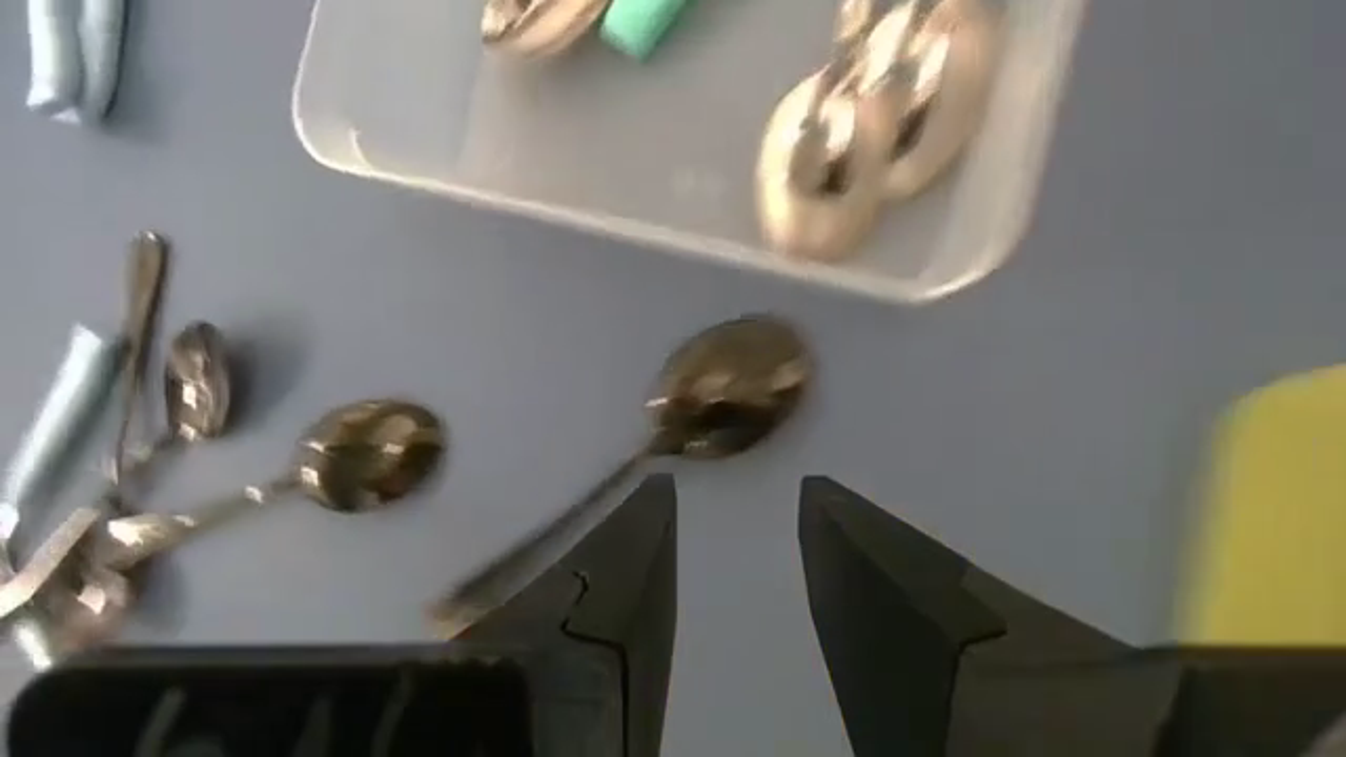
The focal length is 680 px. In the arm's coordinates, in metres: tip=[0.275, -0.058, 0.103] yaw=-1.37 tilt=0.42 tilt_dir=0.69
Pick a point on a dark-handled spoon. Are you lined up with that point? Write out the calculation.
Dark-handled spoon: pixel (724, 390)
Going straight down, the gripper lands at: (784, 449)
Offset right in the picture ≈ -0.019 m
Offset up in the picture ≈ 0.019 m
Picture right, in the arm's axes = (cos(yaw), sin(yaw)) = (cos(-1.37), sin(-1.37)) = (0.199, -0.980)
Picture up, in the arm's axes = (-sin(yaw), cos(yaw)) = (0.980, 0.199)
Move = offset right × picture right + offset up × picture up = -0.019 × (0.199, -0.980) + 0.019 × (0.980, 0.199) = (0.015, 0.022) m
New position = tip + move = (0.275, -0.058) + (0.015, 0.022) = (0.290, -0.036) m
Distance to move = √(0.015² + 0.022²) = 0.027 m
Lined up (within 0.02 m)? 0.027 ≥ 0.02, so no
